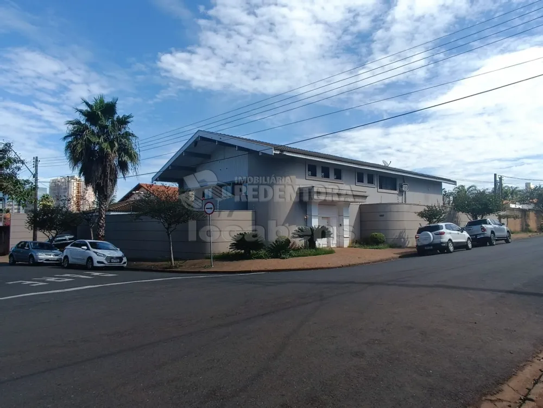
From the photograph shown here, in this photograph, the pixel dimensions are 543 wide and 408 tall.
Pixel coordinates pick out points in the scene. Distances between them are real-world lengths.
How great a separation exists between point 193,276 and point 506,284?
10.5 m

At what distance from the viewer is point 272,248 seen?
20.7 metres

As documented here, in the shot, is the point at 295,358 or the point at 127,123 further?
the point at 127,123

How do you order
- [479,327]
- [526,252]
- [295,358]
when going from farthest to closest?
1. [526,252]
2. [479,327]
3. [295,358]

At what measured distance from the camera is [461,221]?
34.5m

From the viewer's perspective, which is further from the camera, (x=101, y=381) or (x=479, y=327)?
(x=479, y=327)

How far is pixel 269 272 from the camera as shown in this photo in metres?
16.7

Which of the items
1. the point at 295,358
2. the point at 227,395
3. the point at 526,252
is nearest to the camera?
the point at 227,395

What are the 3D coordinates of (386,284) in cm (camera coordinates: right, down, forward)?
(311, 217, 1157)

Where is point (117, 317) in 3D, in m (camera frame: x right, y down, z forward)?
(-3.04, 2.24, 8.40)

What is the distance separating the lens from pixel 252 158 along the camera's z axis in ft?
78.0

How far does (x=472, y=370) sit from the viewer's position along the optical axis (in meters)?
5.19

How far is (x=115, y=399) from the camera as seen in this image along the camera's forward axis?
4.39 meters

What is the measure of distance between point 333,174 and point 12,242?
25.9 metres

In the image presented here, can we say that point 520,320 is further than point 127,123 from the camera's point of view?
No

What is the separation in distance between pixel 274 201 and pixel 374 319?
15.1m

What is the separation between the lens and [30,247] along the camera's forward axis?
24.8 metres

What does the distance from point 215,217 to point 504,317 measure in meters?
15.6

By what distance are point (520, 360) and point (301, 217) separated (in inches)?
716

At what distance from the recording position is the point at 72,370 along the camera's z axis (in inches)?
211

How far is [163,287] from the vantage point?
42.0 ft

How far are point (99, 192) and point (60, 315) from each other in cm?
1627

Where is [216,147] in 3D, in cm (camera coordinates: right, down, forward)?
(-340, -354, 2661)
